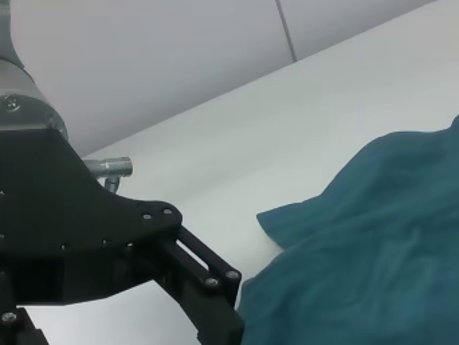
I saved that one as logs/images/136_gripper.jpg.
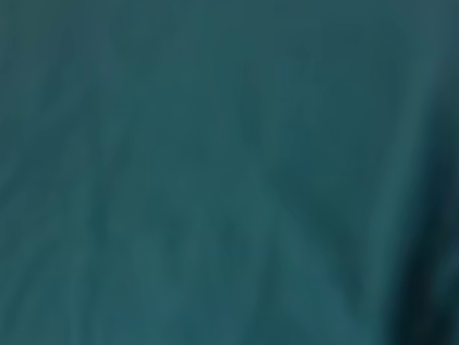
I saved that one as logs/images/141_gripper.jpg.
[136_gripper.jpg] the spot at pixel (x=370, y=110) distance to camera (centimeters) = 68.3
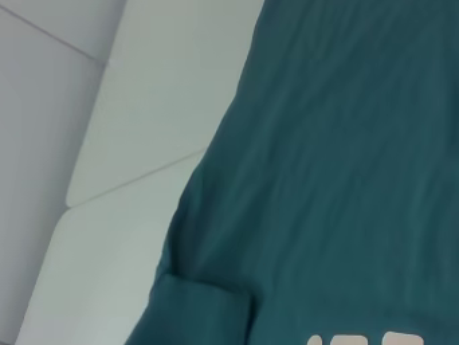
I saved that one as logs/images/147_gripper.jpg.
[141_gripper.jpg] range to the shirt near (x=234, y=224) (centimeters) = 41.4
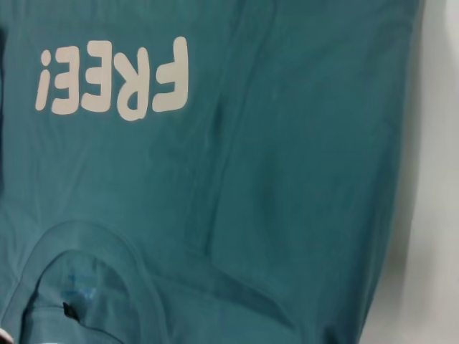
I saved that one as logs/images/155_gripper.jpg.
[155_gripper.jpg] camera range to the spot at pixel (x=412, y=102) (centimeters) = 21.1
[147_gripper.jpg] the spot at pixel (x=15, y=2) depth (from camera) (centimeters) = 104.3
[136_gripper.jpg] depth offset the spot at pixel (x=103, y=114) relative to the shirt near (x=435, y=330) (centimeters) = 48.2
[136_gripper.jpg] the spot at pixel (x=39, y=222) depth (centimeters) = 29.1
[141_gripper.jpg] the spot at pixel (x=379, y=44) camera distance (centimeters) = 40.0
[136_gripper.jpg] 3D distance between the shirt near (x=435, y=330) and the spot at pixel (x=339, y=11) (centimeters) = 57.4
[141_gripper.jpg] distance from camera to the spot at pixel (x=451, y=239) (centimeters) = 32.1
